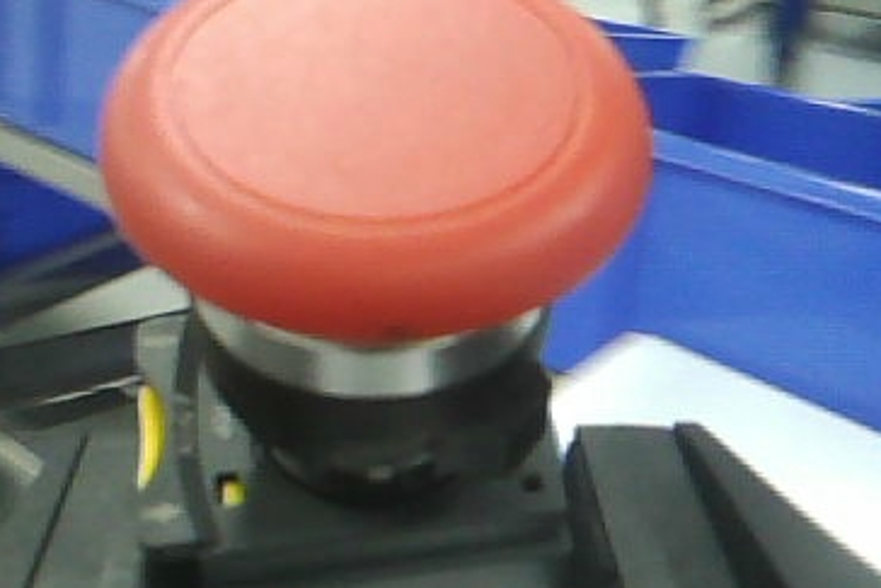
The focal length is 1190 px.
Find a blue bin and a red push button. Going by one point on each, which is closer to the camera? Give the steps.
Blue bin: at (68, 8), depth ≈ 105.9 cm
Red push button: at (369, 141), depth ≈ 9.0 cm
Compare the depths: 9.0 < 105.9
Closer: red push button
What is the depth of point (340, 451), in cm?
9.6
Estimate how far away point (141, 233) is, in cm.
8.9
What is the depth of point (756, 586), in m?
0.087
